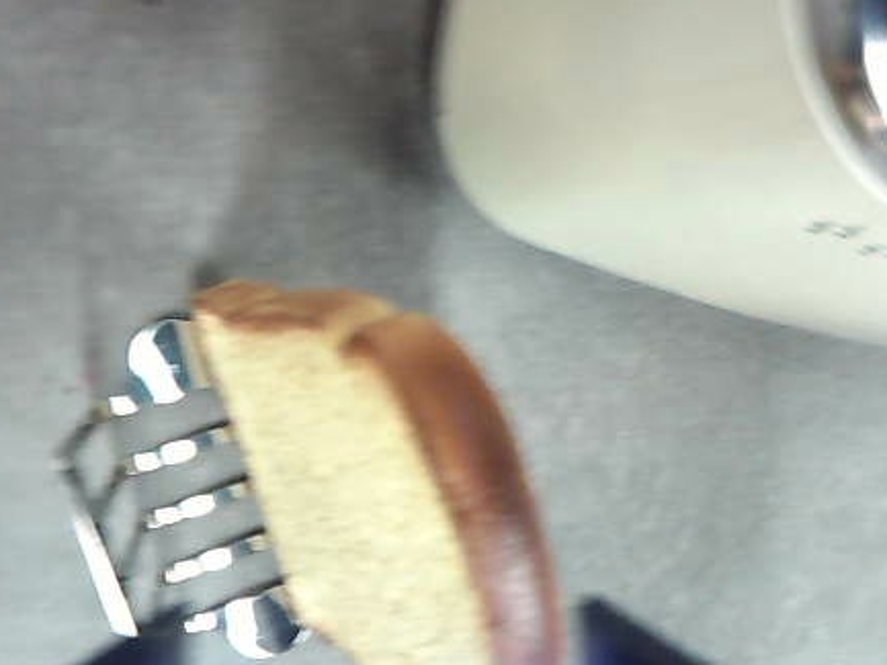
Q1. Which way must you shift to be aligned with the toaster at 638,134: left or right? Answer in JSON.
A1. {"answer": "right"}

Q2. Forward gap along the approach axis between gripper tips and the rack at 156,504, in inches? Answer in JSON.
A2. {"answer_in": 6.0}

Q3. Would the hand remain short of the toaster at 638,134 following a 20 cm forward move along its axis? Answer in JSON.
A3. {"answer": false}

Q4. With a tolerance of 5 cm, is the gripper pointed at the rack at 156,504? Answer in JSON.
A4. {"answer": false}

